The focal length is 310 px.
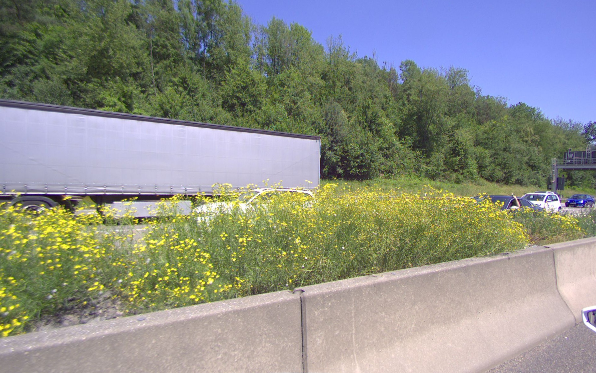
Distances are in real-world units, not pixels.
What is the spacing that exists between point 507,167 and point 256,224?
229ft

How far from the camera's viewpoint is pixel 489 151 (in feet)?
193

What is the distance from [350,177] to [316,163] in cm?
2207

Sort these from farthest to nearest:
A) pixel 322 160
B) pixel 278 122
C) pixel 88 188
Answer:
pixel 278 122 > pixel 322 160 > pixel 88 188

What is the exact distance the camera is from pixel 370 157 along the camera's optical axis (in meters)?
37.2

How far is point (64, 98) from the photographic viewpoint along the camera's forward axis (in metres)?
22.8

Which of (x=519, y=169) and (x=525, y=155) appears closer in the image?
(x=519, y=169)

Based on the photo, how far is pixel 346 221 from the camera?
288cm

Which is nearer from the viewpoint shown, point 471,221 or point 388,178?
point 471,221

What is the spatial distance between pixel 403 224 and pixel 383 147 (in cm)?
4375

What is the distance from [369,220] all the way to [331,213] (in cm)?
36

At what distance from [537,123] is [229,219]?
97.3 m

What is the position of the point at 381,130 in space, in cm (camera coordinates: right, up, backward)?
(1145, 783, -4286)

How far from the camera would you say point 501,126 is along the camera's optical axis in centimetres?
5952

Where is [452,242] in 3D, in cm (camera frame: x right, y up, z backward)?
(151, -51, -303)

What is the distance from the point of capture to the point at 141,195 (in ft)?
39.1

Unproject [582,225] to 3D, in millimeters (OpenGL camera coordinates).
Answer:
(5691, -705, -6165)

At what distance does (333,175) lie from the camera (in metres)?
16.4

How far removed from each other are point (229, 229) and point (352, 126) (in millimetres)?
38343

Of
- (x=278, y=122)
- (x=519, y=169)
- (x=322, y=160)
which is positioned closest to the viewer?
(x=322, y=160)

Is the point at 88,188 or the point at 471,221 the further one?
the point at 88,188

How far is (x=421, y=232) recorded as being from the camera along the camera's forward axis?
308 cm

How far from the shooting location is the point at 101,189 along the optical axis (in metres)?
10.9
